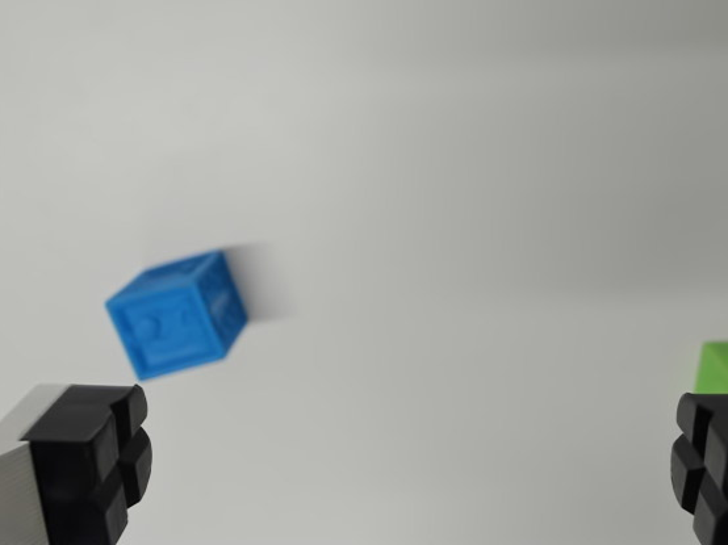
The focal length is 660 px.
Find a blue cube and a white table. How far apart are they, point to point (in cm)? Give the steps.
Blue cube: at (179, 315), depth ≈ 38.7 cm
White table: at (494, 177), depth ≈ 40.8 cm
Gap across the image ≈ 20.2 cm
Depth gap = 40.8 - 38.7 = 2.1 cm
Straight-line distance = sqrt(gap across the image^2 + depth gap^2) = sqrt(20.2^2 + 2.1^2) = 20.3 cm
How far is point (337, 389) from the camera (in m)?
0.452
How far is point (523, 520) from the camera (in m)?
0.480
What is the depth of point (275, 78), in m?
0.393
